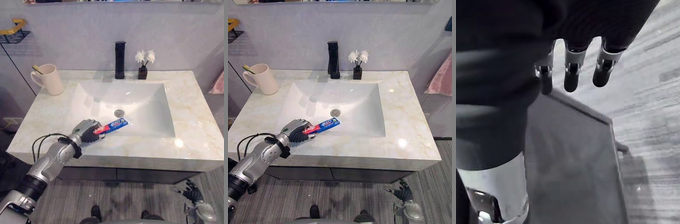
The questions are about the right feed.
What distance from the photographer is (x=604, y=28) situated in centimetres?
7.8

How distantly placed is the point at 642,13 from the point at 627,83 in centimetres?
69.7

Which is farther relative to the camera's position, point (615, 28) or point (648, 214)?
point (648, 214)

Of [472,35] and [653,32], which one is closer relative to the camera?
[472,35]

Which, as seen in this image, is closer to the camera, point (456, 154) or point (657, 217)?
point (456, 154)

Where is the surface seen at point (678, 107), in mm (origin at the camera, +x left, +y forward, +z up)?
(-360, 622, 14)

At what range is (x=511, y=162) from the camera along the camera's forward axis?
6.2cm

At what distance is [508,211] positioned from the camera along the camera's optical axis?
0.228 feet

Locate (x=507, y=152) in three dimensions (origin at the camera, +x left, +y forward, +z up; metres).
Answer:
(0.022, 0.059, -0.014)

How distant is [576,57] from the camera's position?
141mm

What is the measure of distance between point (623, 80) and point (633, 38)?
0.69m

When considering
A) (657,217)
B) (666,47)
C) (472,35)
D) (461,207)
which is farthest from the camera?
(666,47)

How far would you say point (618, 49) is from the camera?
4.63 inches

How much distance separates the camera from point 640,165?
63.0cm

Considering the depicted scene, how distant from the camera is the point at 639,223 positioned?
584 mm

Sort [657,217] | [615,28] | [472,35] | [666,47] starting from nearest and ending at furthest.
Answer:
[472,35], [615,28], [657,217], [666,47]

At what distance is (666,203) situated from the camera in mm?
565

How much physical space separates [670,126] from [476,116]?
0.68m

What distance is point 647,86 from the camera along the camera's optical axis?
69.2 centimetres

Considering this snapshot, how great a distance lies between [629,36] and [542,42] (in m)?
0.06

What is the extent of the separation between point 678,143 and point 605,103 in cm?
29.1

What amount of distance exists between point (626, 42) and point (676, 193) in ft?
2.04

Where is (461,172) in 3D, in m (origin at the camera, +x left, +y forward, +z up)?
(0.039, 0.057, -0.022)
